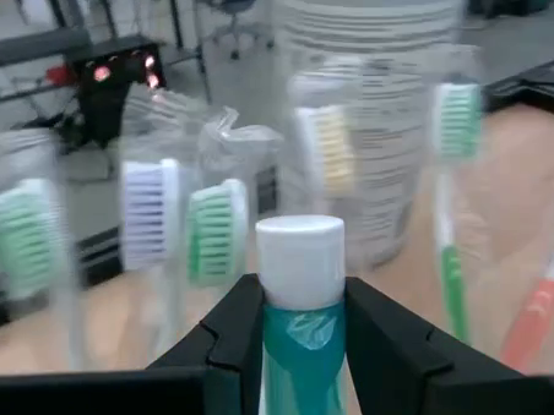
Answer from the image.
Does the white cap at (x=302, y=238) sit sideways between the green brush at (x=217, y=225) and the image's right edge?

Yes

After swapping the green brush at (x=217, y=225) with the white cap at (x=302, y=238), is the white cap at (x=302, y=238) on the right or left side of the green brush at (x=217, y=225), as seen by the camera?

Left

